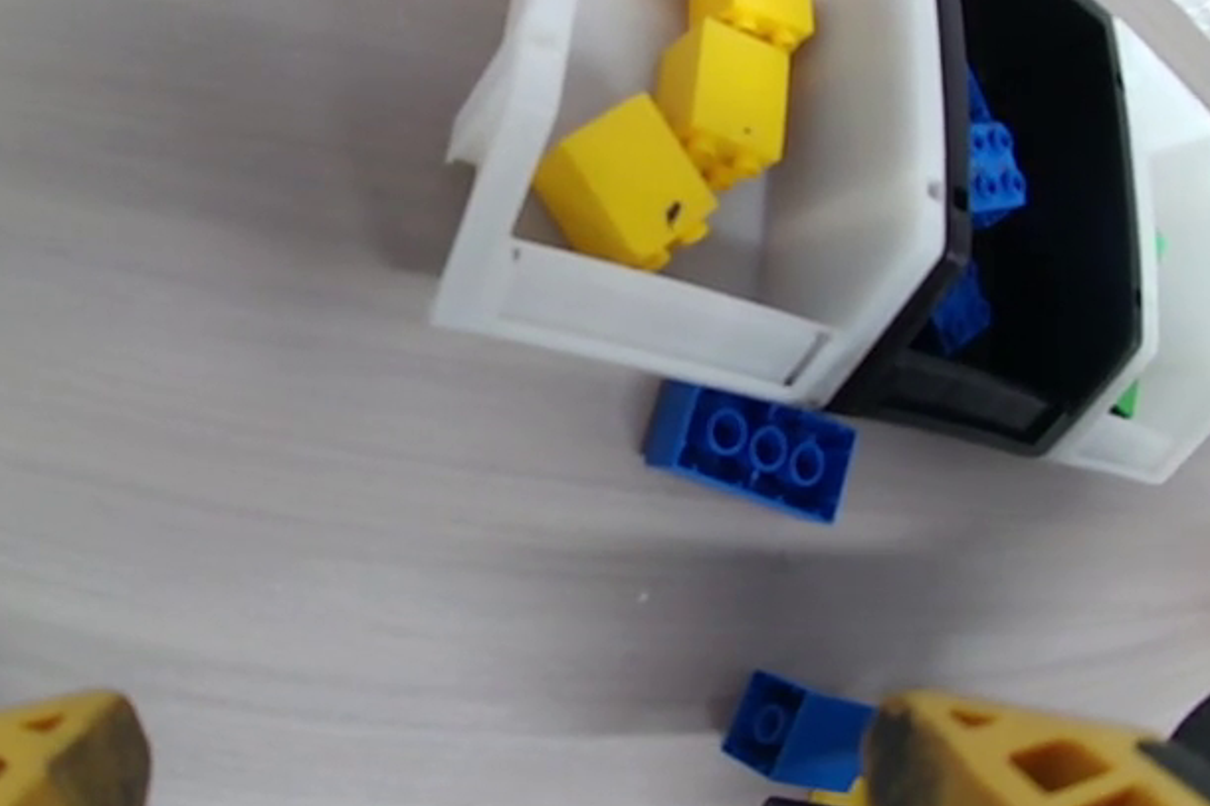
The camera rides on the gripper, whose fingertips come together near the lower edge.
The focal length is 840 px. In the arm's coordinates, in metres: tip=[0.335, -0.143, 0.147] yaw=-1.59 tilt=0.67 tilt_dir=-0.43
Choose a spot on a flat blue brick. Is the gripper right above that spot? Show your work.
Flat blue brick: pixel (751, 452)
Where the gripper would land: (339, 591)
Gap right in the picture ≈ 0.117 m
Gap up in the picture ≈ 0.038 m
Picture right, in the arm's axes = (cos(yaw), sin(yaw)) = (cos(-1.59), sin(-1.59)) = (-0.019, -1.000)
Picture up, in the arm's axes = (-sin(yaw), cos(yaw)) = (1.000, -0.019)
Move = gap right * picture right + gap up * picture up = 0.117 * (-0.019, -1.000) + 0.038 * (1.000, -0.019) = (0.036, -0.118) m
New position = tip + move = (0.335, -0.143) + (0.036, -0.118) = (0.371, -0.261) m
Distance to move = sqrt(0.036^2 + (-0.118)^2) = 0.123 m
Lined up (within 0.02 m)? 0.123 >= 0.02, so no
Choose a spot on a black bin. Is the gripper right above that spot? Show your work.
Black bin: pixel (977, 403)
Where the gripper would land: (339, 591)
Gap right in the picture ≈ 0.205 m
Gap up in the picture ≈ 0.052 m
Picture right, in the arm's axes = (cos(yaw), sin(yaw)) = (cos(-1.59), sin(-1.59)) = (-0.019, -1.000)
Picture up, in the arm's axes = (-sin(yaw), cos(yaw)) = (1.000, -0.019)
Move = gap right * picture right + gap up * picture up = 0.205 * (-0.019, -1.000) + 0.052 * (1.000, -0.019) = (0.048, -0.206) m
New position = tip + move = (0.335, -0.143) + (0.048, -0.206) = (0.383, -0.349) m
Distance to move = sqrt(0.048^2 + (-0.206)^2) = 0.212 m
Lined up (within 0.02 m)? 0.212 >= 0.02, so no
